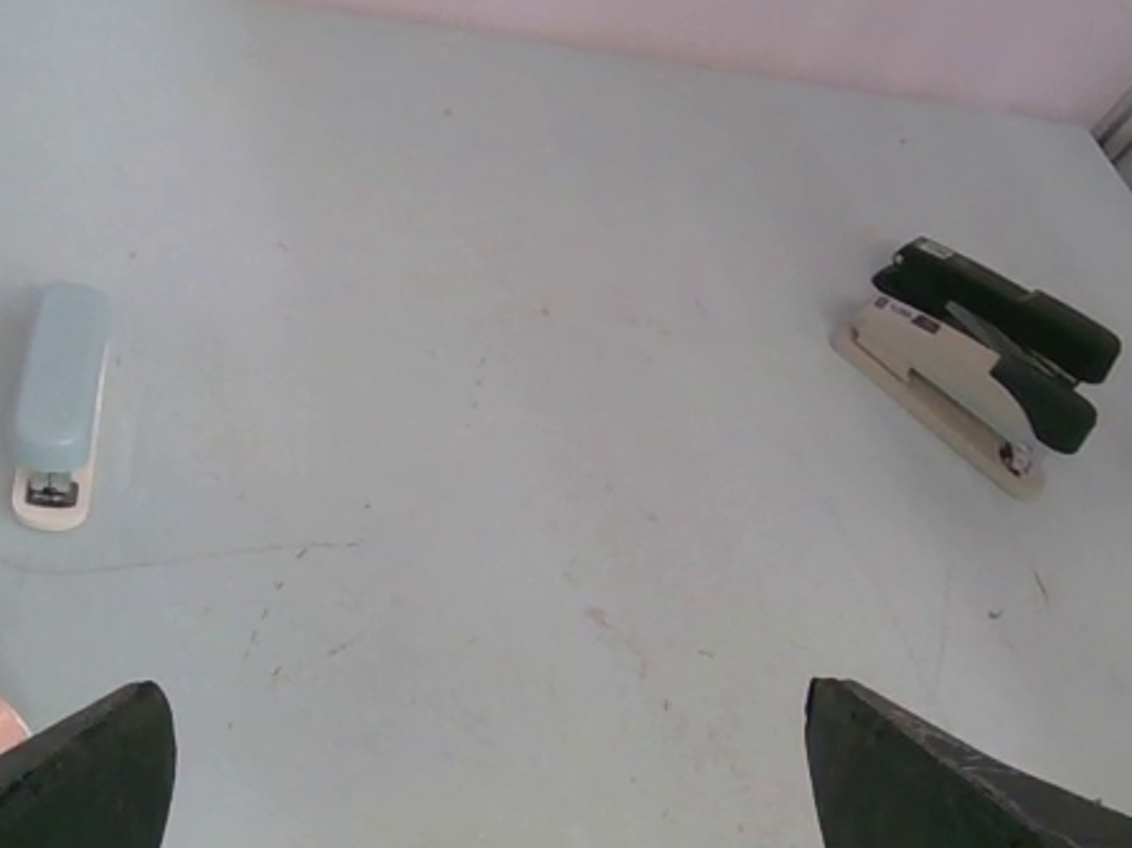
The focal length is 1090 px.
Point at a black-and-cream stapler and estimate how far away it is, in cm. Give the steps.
Position in the image: (975, 351)
Endpoints: (932, 429), (1026, 290)
Span in the image = sqrt((1026 - 932)^2 + (429 - 290)^2) = 168 px
Physical span: about 10.1 cm
Depth = focal length * physical span / span in the image = 1090 * 10.1 / 168 = 65.5 cm
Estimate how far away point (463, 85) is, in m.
0.68
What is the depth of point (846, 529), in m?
0.59
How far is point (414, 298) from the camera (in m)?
0.57
